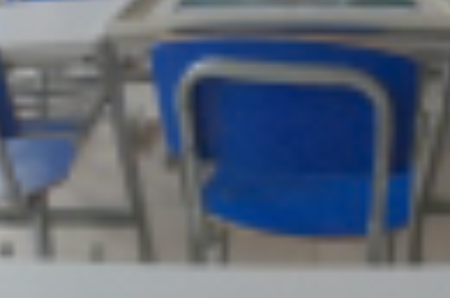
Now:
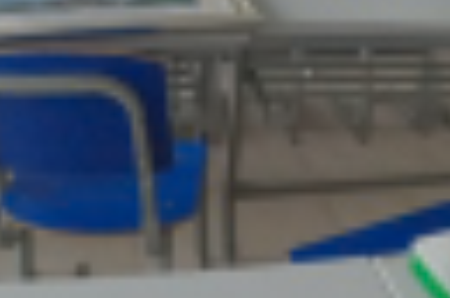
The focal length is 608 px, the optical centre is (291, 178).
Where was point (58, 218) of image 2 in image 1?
[268, 218]
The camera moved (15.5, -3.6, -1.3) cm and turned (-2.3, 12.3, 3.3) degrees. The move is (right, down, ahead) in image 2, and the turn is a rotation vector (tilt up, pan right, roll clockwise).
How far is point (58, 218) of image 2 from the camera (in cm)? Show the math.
Match in image 1: (268, 218)
Lens distortion: too large to triangulate
Depth by eye ~ 105.0 cm
